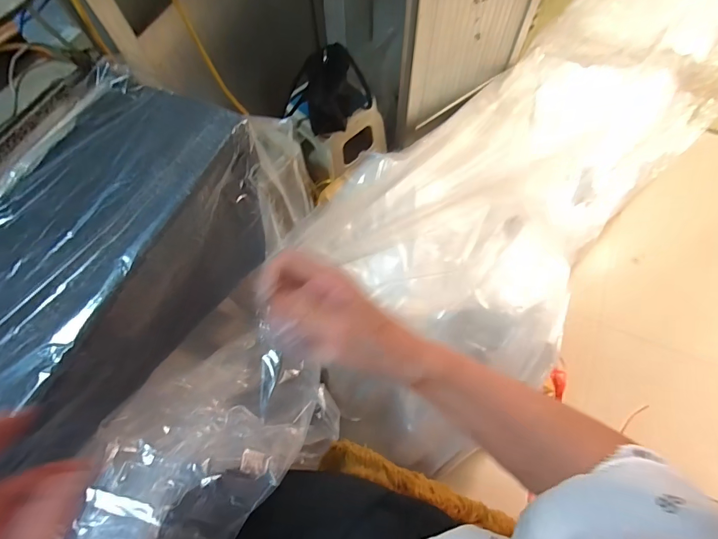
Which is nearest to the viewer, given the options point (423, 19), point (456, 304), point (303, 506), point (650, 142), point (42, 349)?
point (42, 349)

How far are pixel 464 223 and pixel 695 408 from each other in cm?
82.4

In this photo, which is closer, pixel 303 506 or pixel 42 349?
pixel 42 349

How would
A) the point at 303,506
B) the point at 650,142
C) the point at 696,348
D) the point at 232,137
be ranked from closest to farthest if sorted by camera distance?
1. the point at 303,506
2. the point at 232,137
3. the point at 696,348
4. the point at 650,142

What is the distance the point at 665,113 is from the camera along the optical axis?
1267mm

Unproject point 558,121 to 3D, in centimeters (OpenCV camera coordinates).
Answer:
(71.9, -53.3, 130.6)

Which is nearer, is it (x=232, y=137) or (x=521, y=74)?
(x=232, y=137)

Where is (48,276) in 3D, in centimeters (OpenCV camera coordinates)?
(-32.0, 0.7, 37.3)

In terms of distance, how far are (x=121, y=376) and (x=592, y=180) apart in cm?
129.1

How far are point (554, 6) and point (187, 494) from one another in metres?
2.710

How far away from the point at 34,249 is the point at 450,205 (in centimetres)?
67.7

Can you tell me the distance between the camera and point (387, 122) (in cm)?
122.8

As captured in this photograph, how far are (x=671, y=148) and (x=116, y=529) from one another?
5.661 feet

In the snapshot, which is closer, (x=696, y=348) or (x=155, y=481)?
(x=155, y=481)

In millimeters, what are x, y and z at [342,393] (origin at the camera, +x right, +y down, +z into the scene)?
(-39, 290, 846)

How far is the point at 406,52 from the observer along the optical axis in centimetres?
98.2

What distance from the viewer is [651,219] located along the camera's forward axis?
1150 mm

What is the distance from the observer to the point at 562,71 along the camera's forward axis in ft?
4.430

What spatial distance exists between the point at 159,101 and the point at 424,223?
1.655ft

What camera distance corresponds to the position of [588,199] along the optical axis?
1.132m

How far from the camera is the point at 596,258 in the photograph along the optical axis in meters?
1.121

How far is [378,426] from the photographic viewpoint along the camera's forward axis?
3.010 feet

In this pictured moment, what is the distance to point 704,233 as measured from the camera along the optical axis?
3.785 feet
